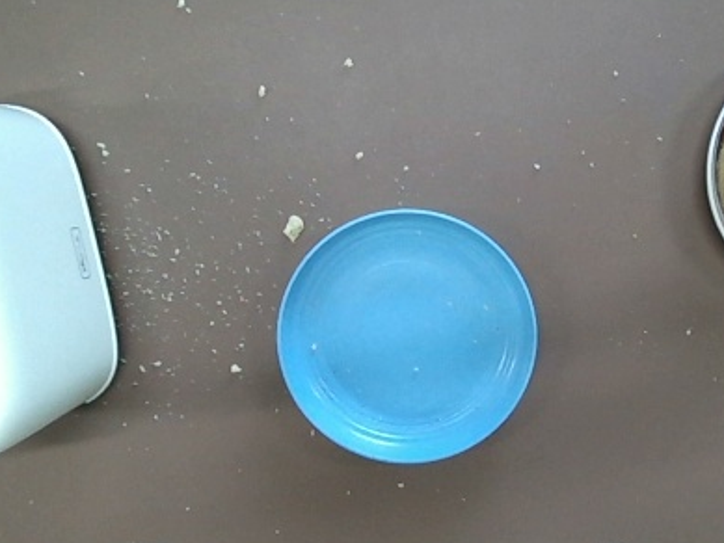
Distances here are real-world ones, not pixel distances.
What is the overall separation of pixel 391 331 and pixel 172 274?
0.581 feet

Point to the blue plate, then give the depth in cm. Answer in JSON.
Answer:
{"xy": [406, 333], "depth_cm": 56.7}

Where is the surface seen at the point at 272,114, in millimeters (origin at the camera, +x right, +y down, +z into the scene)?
(-67, -119, 560)

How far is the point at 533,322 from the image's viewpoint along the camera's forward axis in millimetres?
543

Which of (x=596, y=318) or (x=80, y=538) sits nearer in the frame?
(x=596, y=318)

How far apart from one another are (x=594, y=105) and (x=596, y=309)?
0.160 metres

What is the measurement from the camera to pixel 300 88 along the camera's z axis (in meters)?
0.556

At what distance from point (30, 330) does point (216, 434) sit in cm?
18.8

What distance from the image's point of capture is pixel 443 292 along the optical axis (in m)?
0.560

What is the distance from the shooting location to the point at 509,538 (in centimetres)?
58.5

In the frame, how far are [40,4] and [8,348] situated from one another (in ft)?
0.908

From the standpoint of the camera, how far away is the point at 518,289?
0.542 meters

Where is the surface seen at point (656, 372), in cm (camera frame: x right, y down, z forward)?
(23.8, 8.2, 56.2)

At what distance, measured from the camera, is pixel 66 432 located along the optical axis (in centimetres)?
59.9

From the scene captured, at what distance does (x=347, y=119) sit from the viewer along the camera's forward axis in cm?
55.7

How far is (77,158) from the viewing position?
0.574 meters
